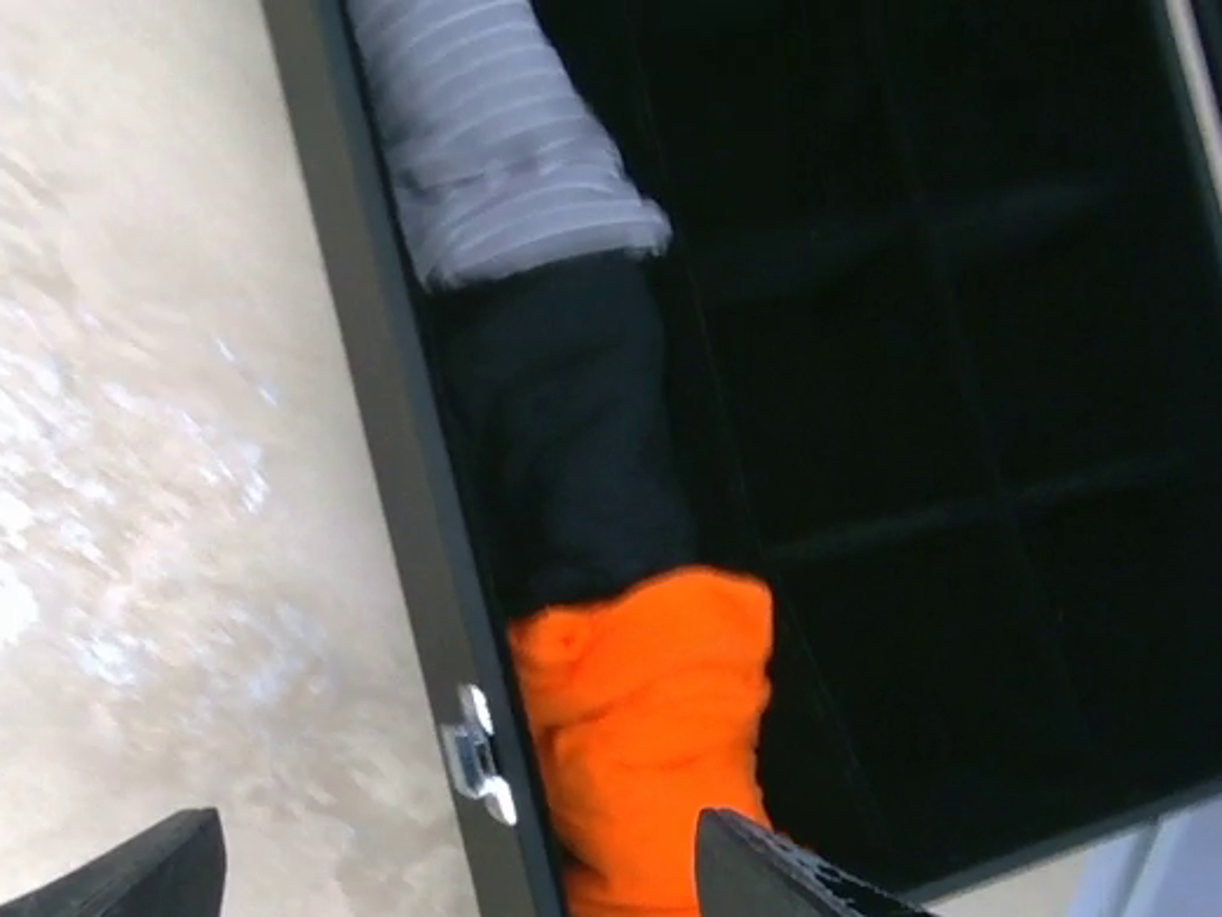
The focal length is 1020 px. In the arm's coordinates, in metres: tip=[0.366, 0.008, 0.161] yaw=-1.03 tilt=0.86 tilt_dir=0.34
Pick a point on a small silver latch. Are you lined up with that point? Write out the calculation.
Small silver latch: pixel (479, 784)
Where the gripper would land if lowered vertically: (343, 755)
Offset right in the picture: about 0.022 m
Offset up in the picture: about -0.003 m
Picture right, in the arm's axes = (cos(yaw), sin(yaw)) = (cos(-1.03), sin(-1.03)) = (0.515, -0.857)
Picture up, in the arm's axes = (-sin(yaw), cos(yaw)) = (0.857, 0.515)
Move = offset right * picture right + offset up * picture up = 0.022 * (0.515, -0.857) + (-0.003) * (0.857, 0.515) = (0.009, -0.020) m
New position = tip + move = (0.366, 0.008) + (0.009, -0.020) = (0.375, -0.012) m
Distance to move = sqrt(0.009^2 + (-0.020)^2) = 0.022 m
Lined up (within 0.02 m)? 0.022 >= 0.02, so no
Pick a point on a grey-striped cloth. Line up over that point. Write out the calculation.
Grey-striped cloth: pixel (514, 188)
Where the gripper would land if lowered vertically: (343, 755)
Offset right in the picture: about 0.037 m
Offset up in the picture: about 0.145 m
Picture right, in the arm's axes = (cos(yaw), sin(yaw)) = (cos(-1.03), sin(-1.03)) = (0.515, -0.857)
Picture up, in the arm's axes = (-sin(yaw), cos(yaw)) = (0.857, 0.515)
Move = offset right * picture right + offset up * picture up = 0.037 * (0.515, -0.857) + 0.145 * (0.857, 0.515) = (0.143, 0.043) m
New position = tip + move = (0.366, 0.008) + (0.143, 0.043) = (0.509, 0.051) m
Distance to move = sqrt(0.143^2 + 0.043^2) = 0.149 m
Already lined up (within 0.02 m)? 0.149 >= 0.02, so no
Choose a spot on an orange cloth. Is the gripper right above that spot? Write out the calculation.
Orange cloth: pixel (643, 685)
Where the gripper would land if lowered vertically: (343, 755)
Offset right in the picture: about 0.069 m
Offset up in the picture: about 0.019 m
Picture right, in the arm's axes = (cos(yaw), sin(yaw)) = (cos(-1.03), sin(-1.03)) = (0.515, -0.857)
Picture up, in the arm's axes = (-sin(yaw), cos(yaw)) = (0.857, 0.515)
Move = offset right * picture right + offset up * picture up = 0.069 * (0.515, -0.857) + 0.019 * (0.857, 0.515) = (0.052, -0.049) m
New position = tip + move = (0.366, 0.008) + (0.052, -0.049) = (0.418, -0.041) m
Distance to move = sqrt(0.052^2 + (-0.049)^2) = 0.071 m
Lined up (within 0.02 m)? 0.071 >= 0.02, so no
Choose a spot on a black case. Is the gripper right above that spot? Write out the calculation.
Black case: pixel (1051, 435)
Where the gripper would land if lowered vertically: (343, 755)
Offset right in the picture: about 0.204 m
Offset up in the picture: about 0.092 m
Picture right, in the arm's axes = (cos(yaw), sin(yaw)) = (cos(-1.03), sin(-1.03)) = (0.515, -0.857)
Picture up, in the arm's axes = (-sin(yaw), cos(yaw)) = (0.857, 0.515)
Move = offset right * picture right + offset up * picture up = 0.204 * (0.515, -0.857) + 0.092 * (0.857, 0.515) = (0.184, -0.127) m
New position = tip + move = (0.366, 0.008) + (0.184, -0.127) = (0.550, -0.119) m
Distance to move = sqrt(0.184^2 + (-0.127)^2) = 0.224 m
Lined up (within 0.02 m)? 0.224 >= 0.02, so no
